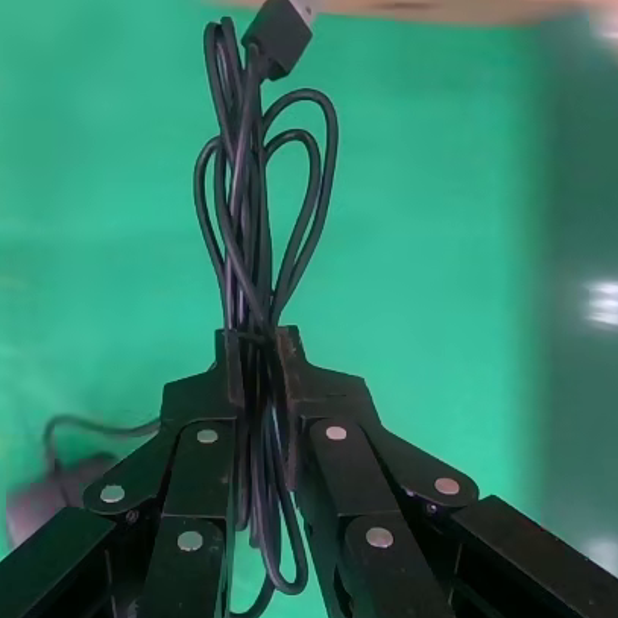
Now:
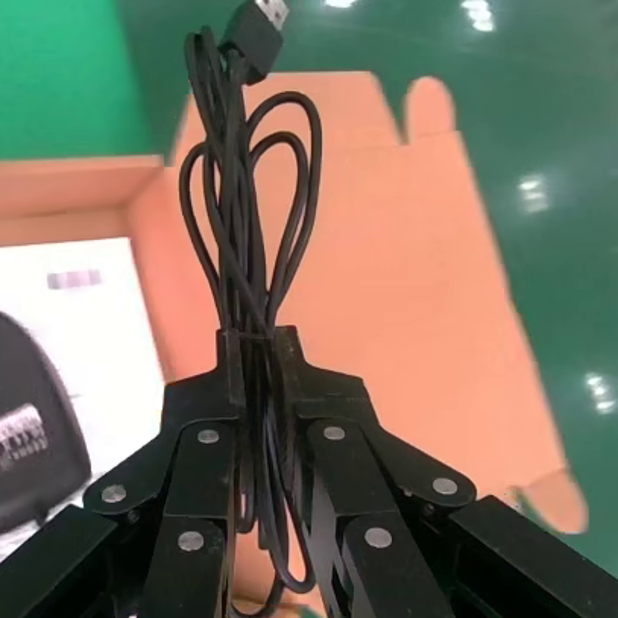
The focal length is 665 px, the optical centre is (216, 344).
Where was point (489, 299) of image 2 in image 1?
out of view
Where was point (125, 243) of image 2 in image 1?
out of view
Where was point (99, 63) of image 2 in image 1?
out of view
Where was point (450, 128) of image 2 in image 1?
out of view
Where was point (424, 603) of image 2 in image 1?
on the gripper
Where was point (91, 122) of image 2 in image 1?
out of view
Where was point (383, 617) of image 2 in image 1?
on the gripper
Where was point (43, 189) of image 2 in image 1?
out of view
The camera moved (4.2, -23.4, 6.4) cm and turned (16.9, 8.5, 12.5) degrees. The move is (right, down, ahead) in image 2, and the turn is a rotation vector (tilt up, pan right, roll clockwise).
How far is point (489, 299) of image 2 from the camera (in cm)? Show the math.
Match in image 1: out of view, so can't triangulate
Depth ≈ 42.7 cm
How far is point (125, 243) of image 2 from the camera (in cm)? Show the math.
Match in image 1: out of view, so can't triangulate
Depth ≈ 36.0 cm
